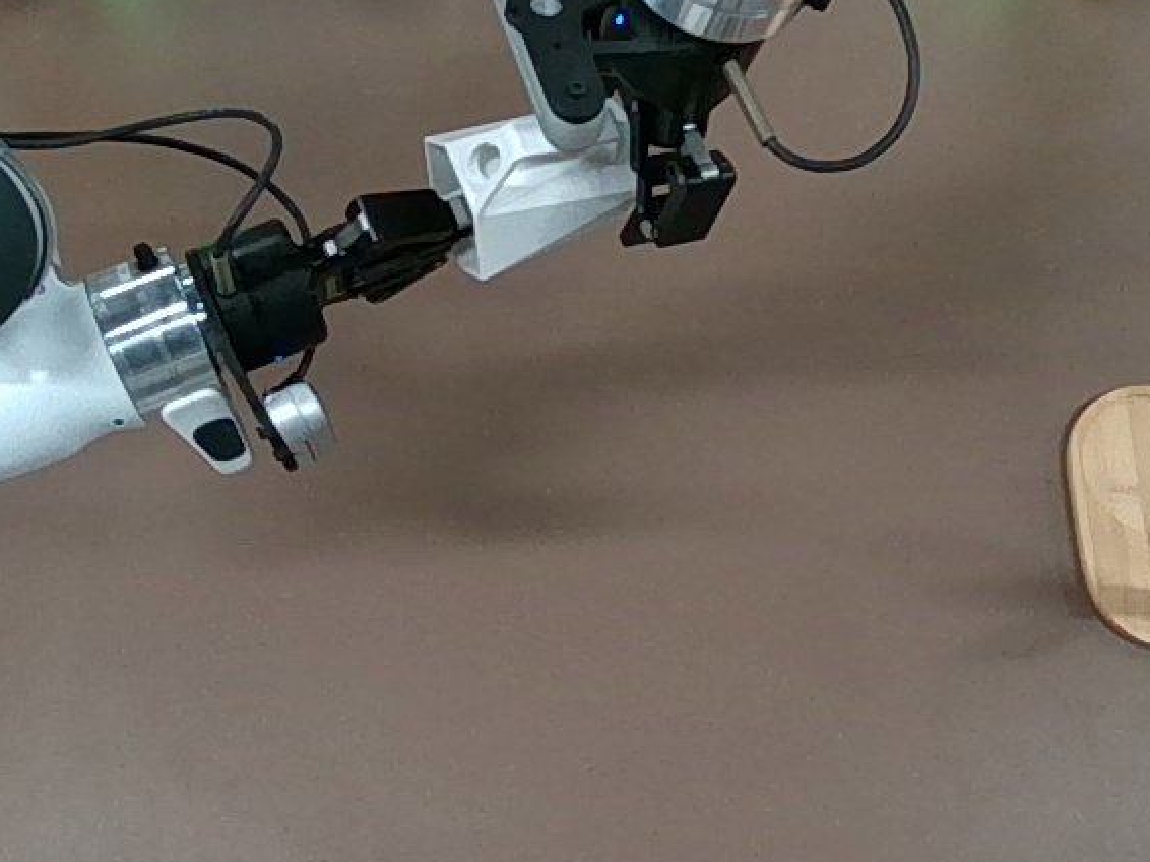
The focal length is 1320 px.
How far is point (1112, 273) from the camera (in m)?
1.18
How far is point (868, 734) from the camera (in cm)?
103.7
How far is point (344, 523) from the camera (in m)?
1.11
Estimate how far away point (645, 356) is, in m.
1.16
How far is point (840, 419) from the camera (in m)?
1.13
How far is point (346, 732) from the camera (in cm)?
104.9
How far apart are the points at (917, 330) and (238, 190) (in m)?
0.62
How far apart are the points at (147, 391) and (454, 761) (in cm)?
47.1
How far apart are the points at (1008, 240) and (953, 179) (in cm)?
7.6
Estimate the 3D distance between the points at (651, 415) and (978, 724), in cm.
35.9
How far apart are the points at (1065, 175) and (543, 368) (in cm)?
51.3
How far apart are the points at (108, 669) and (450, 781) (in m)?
0.29
